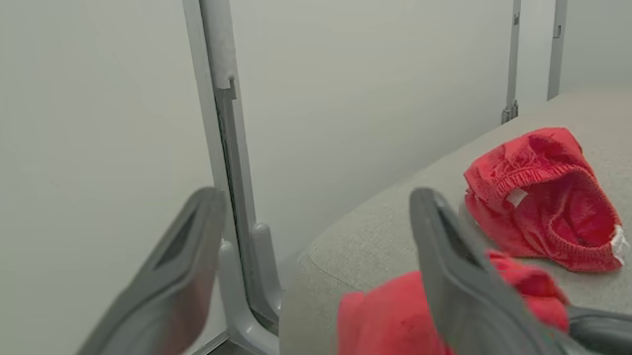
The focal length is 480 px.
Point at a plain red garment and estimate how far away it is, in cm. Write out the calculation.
Position in the image: (536, 201)
Endpoints: (505, 143), (576, 270)
Apparent span = sqrt((576 - 505)^2 + (270 - 143)^2) = 145 px
Actual span ≈ 12.9 cm
Depth = focal length * actual span / apparent span = 480 * 12.9 / 145 = 42.7 cm
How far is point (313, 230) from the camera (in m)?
0.957
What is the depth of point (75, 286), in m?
0.613
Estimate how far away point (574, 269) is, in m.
0.430
